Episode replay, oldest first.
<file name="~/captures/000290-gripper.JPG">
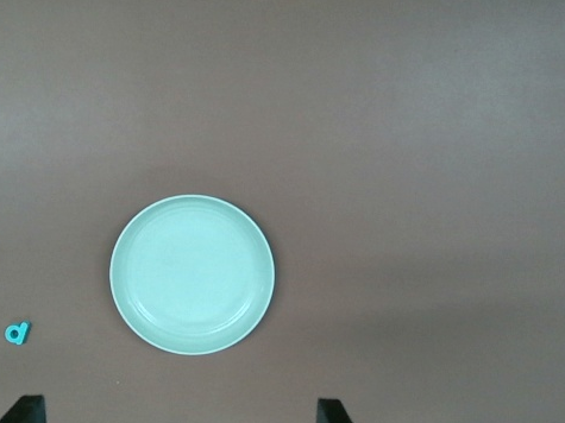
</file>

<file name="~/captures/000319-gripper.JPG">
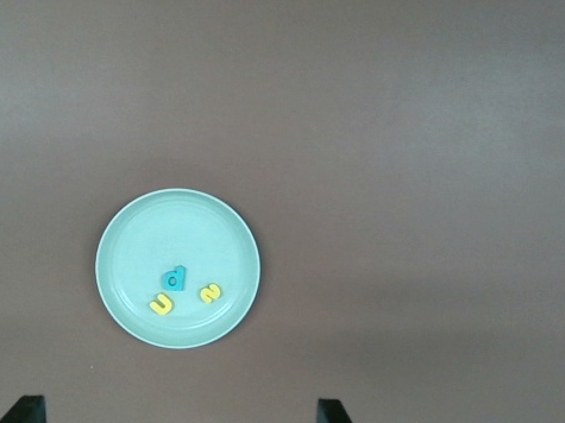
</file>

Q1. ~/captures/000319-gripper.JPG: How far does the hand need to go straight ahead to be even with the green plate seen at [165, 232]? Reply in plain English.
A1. The green plate seen at [165, 232] is 40.9 cm ahead.

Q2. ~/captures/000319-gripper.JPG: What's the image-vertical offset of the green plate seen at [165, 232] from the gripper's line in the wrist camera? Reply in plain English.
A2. 2.4 cm up.

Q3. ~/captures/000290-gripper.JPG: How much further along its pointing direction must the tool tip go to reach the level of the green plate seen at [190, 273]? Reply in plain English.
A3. 41.0 cm along the approach axis.

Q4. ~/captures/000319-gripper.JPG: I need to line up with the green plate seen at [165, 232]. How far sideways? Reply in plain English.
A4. For the green plate seen at [165, 232]: 4.7 cm left.

